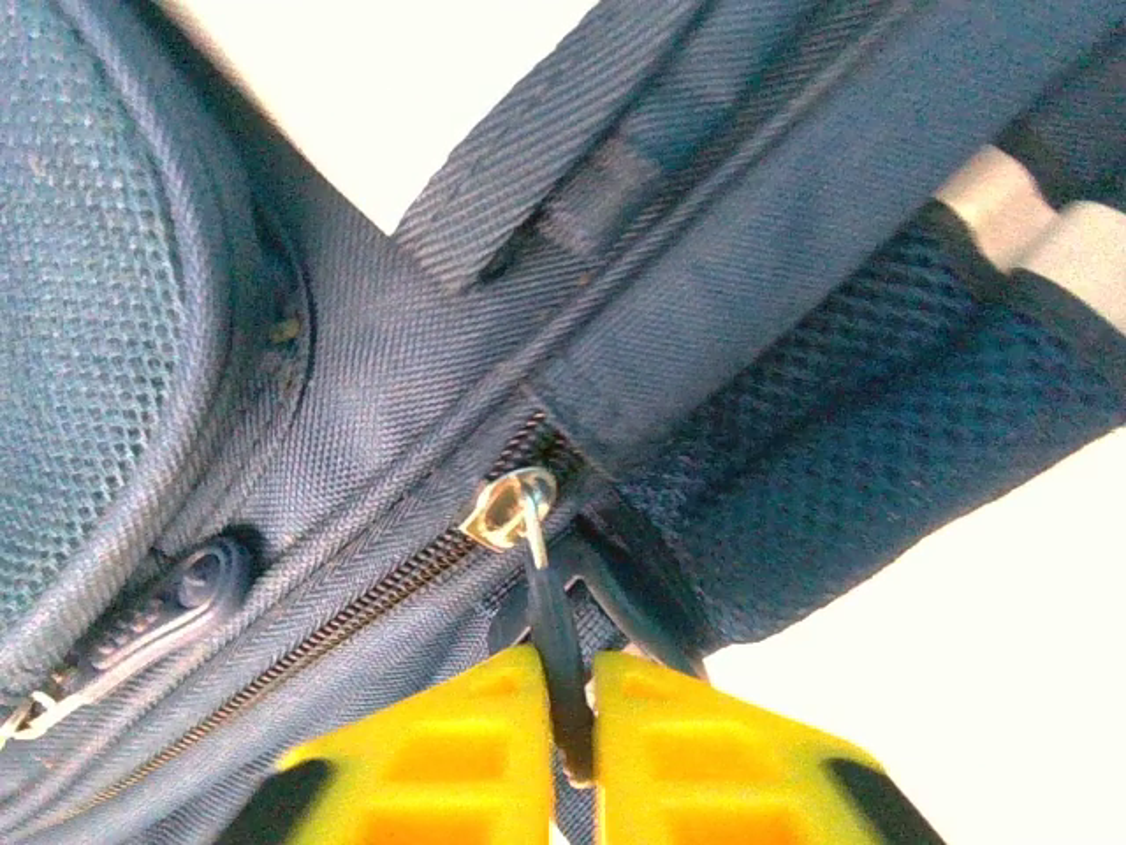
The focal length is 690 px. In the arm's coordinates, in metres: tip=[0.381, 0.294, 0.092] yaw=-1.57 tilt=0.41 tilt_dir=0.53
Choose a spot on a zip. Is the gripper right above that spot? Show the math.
Zip: pixel (537, 448)
Where the gripper would land: (600, 630)
Error right in the picture ≈ -0.008 m
Error up in the picture ≈ 0.031 m
Picture right, in the arm's axes = (cos(yaw), sin(yaw)) = (cos(-1.57), sin(-1.57)) = (0.001, -1.000)
Picture up, in the arm's axes = (-sin(yaw), cos(yaw)) = (1.000, 0.001)
Move = error right × picture right + error up × picture up = -0.008 × (0.001, -1.000) + 0.031 × (1.000, 0.001) = (0.031, 0.008) m
New position = tip + move = (0.381, 0.294) + (0.031, 0.008) = (0.412, 0.302) m
Length of the move = √(0.031² + 0.008²) = 0.032 m
Lined up (within 0.02 m)? 0.032 ≥ 0.02, so no
